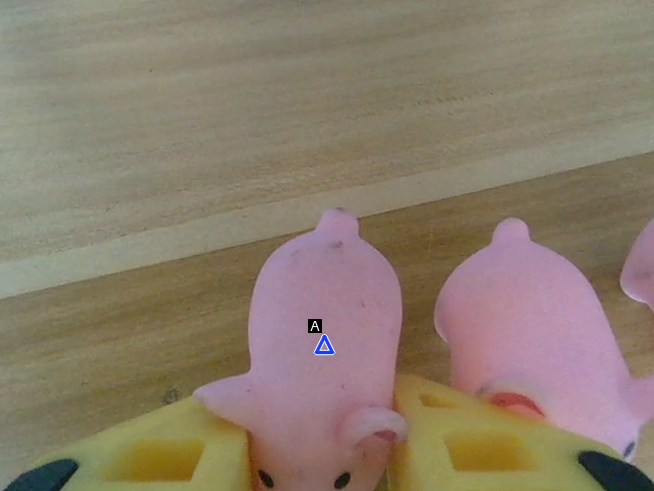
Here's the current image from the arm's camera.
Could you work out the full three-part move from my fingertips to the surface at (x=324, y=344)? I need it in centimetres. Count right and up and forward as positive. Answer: [-0.1, 2.3, -1.1]
